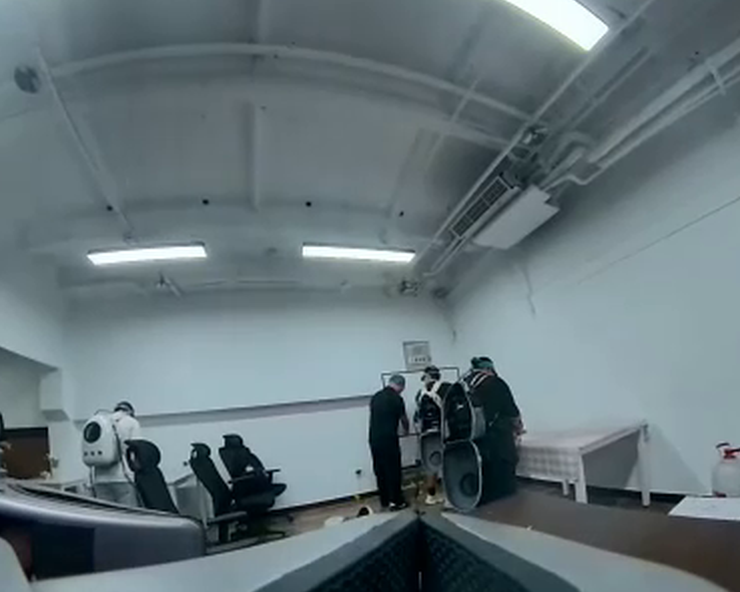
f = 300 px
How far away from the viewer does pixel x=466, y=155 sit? Around 313.1 cm
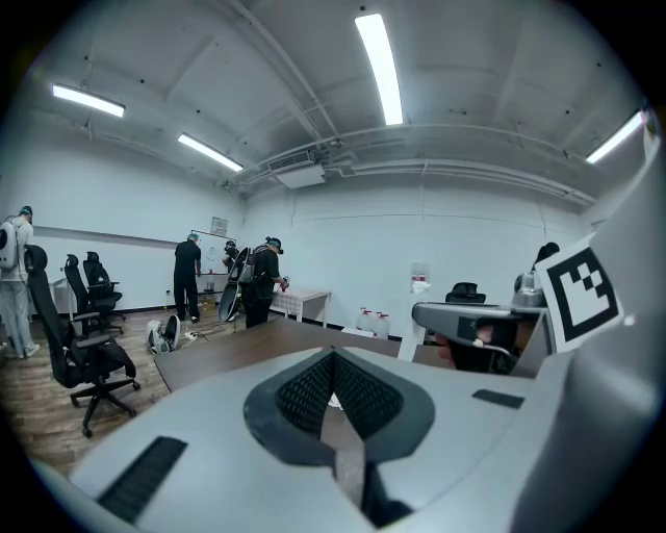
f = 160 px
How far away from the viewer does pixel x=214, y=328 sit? Around 246.3 cm
